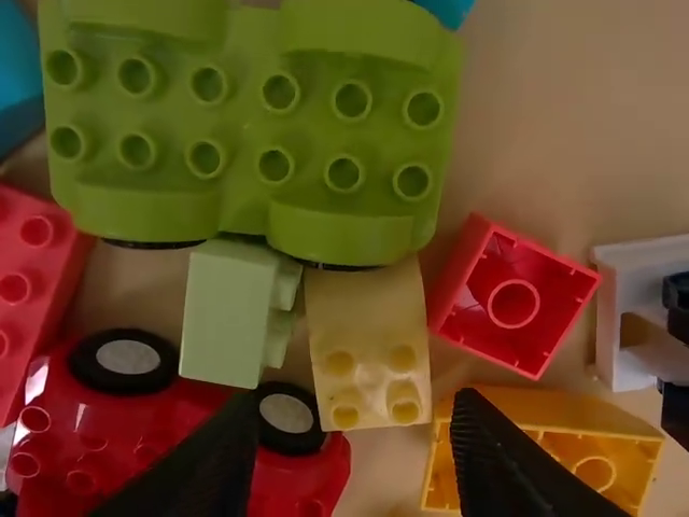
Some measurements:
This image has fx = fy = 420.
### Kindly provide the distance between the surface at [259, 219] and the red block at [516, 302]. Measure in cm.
7.3 centimeters.

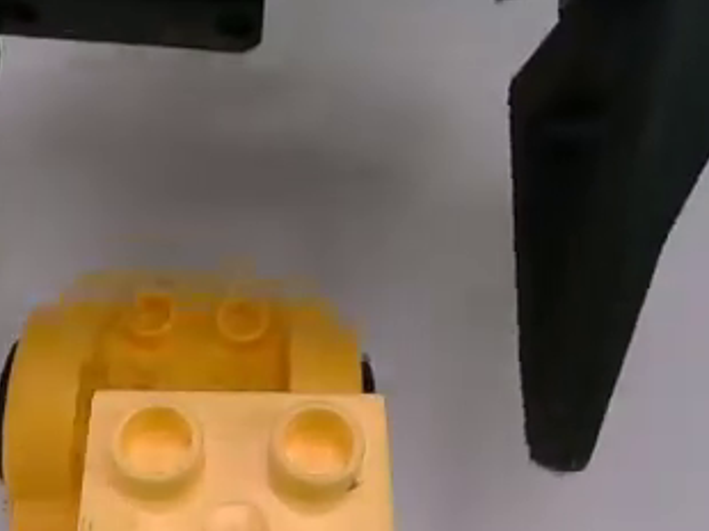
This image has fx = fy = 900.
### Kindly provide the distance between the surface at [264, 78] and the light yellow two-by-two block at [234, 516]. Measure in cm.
15.2 centimeters.

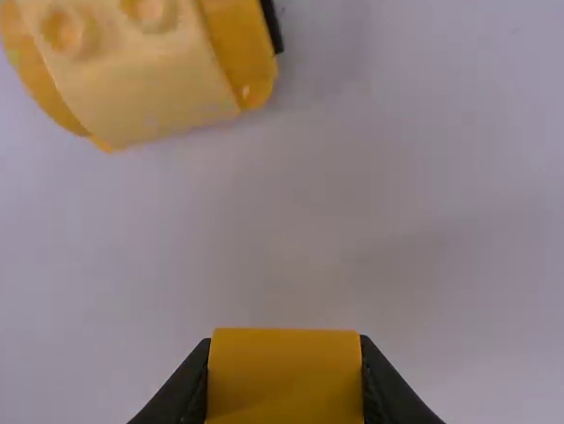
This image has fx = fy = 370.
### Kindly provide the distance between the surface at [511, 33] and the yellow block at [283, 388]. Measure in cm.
10.7 centimeters.

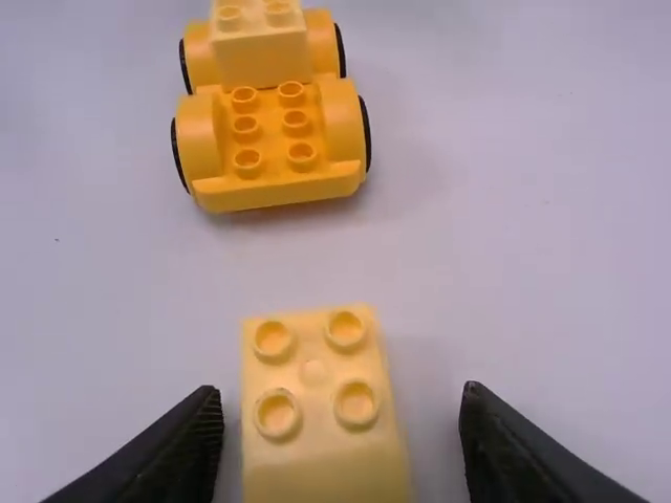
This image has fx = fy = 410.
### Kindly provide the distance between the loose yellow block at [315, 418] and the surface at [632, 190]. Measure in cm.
13.9 centimeters.

